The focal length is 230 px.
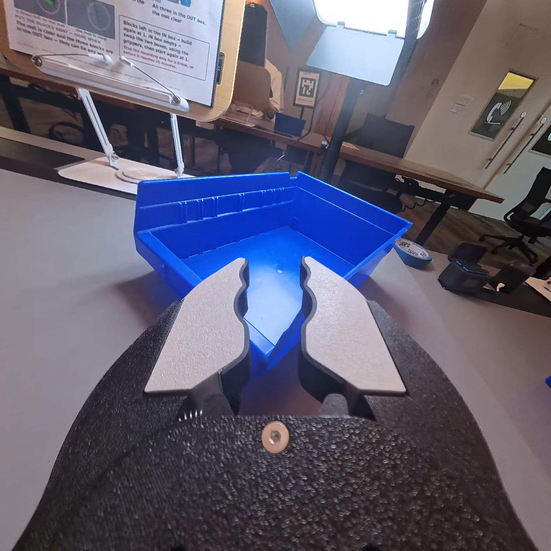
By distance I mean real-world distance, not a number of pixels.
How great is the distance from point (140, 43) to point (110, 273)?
345 millimetres

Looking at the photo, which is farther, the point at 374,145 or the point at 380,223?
the point at 374,145

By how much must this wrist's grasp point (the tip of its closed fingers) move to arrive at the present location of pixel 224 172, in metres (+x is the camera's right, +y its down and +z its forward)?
(-0.625, -1.244, 2.677)

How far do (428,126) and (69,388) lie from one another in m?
5.284

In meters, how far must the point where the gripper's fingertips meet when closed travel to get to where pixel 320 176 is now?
0.534

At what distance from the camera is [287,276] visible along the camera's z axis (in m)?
0.334

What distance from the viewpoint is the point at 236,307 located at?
0.091 meters

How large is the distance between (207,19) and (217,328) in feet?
1.531

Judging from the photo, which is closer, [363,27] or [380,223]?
[380,223]

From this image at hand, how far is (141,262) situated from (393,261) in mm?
436

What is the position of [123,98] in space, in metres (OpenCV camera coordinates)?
(-0.235, -0.274, 0.358)

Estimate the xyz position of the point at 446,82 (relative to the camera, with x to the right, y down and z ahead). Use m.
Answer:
(2.642, -2.974, 3.568)

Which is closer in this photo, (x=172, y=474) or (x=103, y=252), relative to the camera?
(x=172, y=474)

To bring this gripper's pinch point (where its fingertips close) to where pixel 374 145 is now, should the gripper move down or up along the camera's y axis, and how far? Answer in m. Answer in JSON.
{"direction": "up", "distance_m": 1.209}

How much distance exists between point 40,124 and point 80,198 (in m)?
3.698

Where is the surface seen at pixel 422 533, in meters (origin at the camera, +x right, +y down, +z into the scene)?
(0.024, 0.042, 0.038)

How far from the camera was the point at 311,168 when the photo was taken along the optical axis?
2042 mm

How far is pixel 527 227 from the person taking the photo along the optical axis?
2.787 meters

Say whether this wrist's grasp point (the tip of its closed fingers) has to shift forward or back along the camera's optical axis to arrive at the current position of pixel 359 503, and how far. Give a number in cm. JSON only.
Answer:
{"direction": "back", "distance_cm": 10.3}

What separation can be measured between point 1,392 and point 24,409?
2.3 cm

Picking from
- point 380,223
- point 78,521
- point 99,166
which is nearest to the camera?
point 78,521

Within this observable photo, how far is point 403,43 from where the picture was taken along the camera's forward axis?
39.3 centimetres

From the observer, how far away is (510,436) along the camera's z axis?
0.221 m

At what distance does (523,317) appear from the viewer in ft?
1.564

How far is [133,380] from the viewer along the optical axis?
6.5cm

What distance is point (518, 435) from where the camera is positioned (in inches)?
8.82

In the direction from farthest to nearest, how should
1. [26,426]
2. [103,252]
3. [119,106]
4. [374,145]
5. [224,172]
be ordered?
1. [224,172]
2. [374,145]
3. [119,106]
4. [103,252]
5. [26,426]
